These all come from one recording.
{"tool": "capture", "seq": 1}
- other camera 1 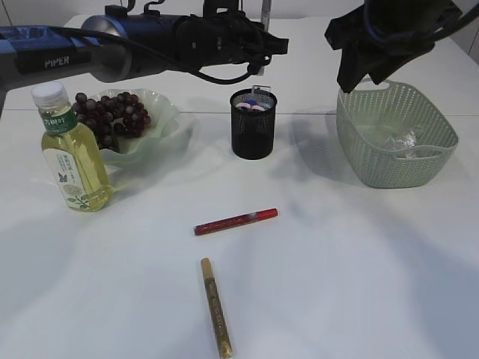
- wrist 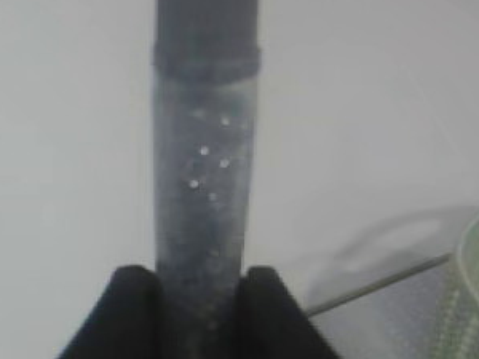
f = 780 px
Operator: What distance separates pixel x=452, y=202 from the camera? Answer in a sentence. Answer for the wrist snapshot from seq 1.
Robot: I'd estimate 18.2 inches.
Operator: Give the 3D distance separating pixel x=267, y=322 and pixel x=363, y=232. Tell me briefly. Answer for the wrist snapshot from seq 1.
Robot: Around 13.3 inches.
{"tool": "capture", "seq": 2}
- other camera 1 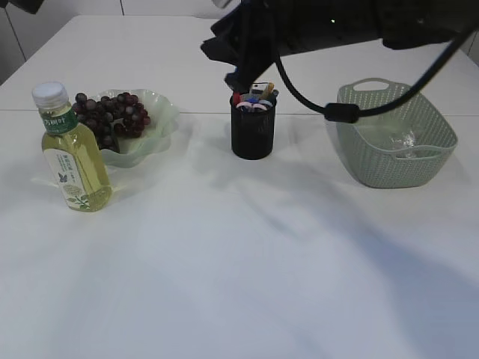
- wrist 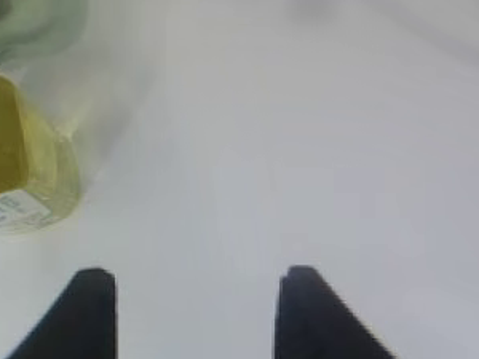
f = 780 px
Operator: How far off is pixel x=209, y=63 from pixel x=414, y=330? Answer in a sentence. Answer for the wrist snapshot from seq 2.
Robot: It's about 7.8 inches.
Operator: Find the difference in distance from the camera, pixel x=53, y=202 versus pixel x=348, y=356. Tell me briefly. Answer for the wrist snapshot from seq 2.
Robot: Close to 12.9 inches.
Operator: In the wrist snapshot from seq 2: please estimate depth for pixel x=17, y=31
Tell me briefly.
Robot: Roughly 18.8 inches from the viewpoint.
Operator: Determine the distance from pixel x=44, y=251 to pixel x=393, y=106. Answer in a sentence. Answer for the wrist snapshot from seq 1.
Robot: They're about 10.0 inches apart.
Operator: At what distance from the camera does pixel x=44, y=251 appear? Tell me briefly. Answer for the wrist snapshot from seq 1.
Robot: Close to 15.2 inches.
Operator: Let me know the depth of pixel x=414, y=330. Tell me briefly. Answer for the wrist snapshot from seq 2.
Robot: Approximately 18.3 inches.
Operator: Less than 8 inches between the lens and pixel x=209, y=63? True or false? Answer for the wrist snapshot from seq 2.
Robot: False
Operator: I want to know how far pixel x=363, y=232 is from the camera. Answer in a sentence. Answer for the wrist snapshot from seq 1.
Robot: The camera is 17.0 inches from pixel x=363, y=232.
